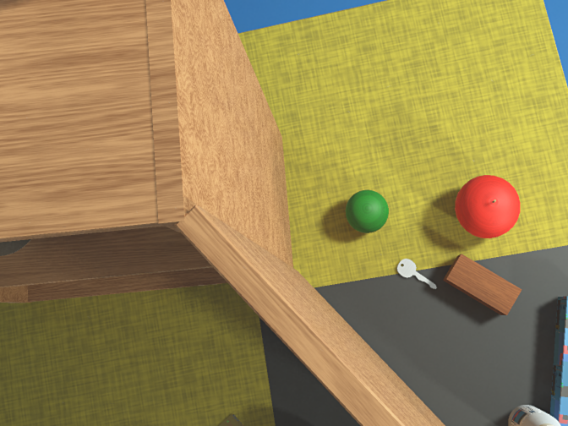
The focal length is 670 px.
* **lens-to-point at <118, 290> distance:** 34 inches
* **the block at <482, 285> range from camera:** 31 inches
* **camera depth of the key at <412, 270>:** 33 inches
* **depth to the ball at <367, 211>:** 32 inches
